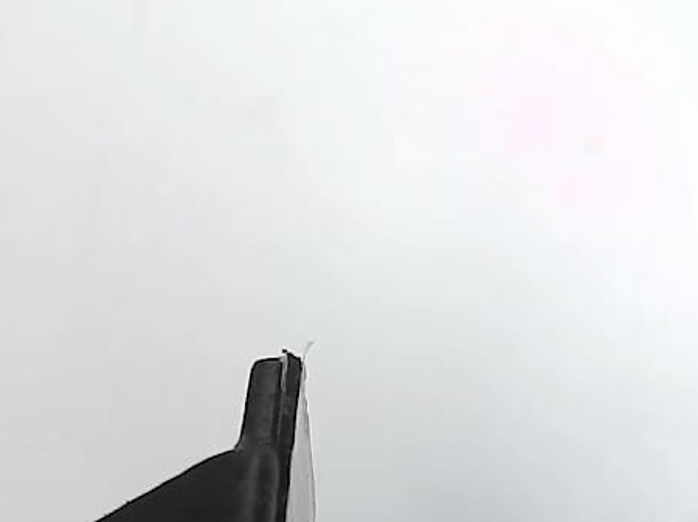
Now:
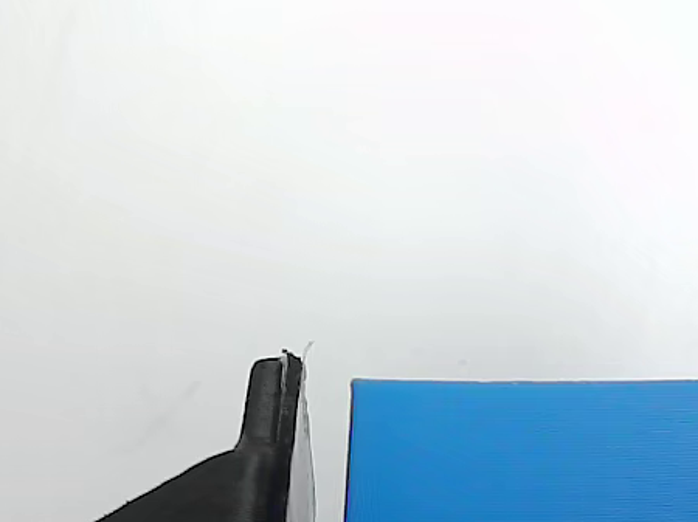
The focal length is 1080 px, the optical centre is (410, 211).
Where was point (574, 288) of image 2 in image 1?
[530, 447]
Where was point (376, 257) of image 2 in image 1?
[369, 416]
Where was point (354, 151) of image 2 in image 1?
[351, 321]
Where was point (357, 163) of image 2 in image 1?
[354, 332]
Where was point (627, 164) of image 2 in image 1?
[580, 339]
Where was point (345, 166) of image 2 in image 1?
[343, 334]
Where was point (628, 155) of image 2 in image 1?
[582, 331]
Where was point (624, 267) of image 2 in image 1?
[572, 429]
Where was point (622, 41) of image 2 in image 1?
[584, 223]
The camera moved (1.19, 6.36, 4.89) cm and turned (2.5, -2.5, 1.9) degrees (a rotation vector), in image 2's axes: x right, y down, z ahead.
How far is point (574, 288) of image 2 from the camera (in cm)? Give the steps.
Same point in image 1: (530, 447)
Lens distortion: too large to triangulate
Estimated depth ≈ 25.8 cm
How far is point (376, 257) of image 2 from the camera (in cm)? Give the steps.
Same point in image 1: (369, 416)
Lens distortion: small
Without the rotation = (369, 416) rotated by (-2.5, 2.5, -1.9) degrees = (424, 466)
Disparity in y = 466 - 257 = 209 px
Pixels from centre = 466 - 211 = 255 px
Depth = (focal length × move down - pixels from centre × move ahead) / disparity = (1080 × 6.36 - 255 × 4.89) / 209 = (6868.8 - 1246.95) / 209 = 5621.85 / 209 = 26.9 cm
